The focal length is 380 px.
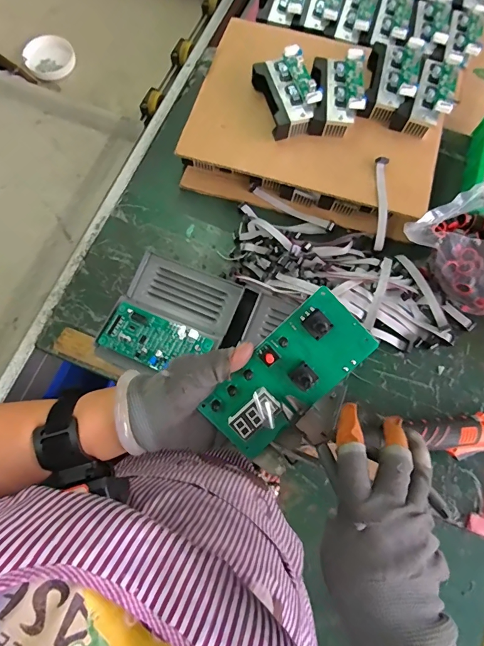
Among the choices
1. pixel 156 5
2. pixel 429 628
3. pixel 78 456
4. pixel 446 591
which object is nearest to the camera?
pixel 429 628

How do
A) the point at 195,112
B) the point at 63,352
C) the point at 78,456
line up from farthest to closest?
the point at 195,112
the point at 63,352
the point at 78,456

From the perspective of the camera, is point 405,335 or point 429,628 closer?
point 429,628

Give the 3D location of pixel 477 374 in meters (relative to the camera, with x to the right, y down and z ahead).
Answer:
(0.350, 0.077, 0.571)

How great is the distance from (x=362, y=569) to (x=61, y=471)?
0.773 feet

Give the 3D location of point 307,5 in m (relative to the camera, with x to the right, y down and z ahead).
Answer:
(0.117, -0.569, 0.687)

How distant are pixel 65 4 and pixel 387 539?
1233mm

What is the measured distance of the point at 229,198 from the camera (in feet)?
2.117

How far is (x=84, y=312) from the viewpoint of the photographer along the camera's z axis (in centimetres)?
58.5

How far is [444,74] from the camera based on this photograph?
0.602m

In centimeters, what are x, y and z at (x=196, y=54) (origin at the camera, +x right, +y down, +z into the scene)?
(-8.8, -51.8, 74.0)

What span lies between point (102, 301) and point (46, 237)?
0.153 m

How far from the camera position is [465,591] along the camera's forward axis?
1186 millimetres

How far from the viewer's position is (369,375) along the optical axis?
1.866 ft

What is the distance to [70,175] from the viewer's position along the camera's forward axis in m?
0.657

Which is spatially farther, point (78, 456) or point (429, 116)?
point (429, 116)

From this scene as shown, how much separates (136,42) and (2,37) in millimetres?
302

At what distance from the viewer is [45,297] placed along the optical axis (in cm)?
59.7

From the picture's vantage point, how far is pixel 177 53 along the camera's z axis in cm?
77.0

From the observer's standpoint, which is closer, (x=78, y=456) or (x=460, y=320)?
(x=78, y=456)

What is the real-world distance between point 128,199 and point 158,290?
0.202 m

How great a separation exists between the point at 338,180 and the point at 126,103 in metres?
0.494

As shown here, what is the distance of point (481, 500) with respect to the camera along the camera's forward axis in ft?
1.692
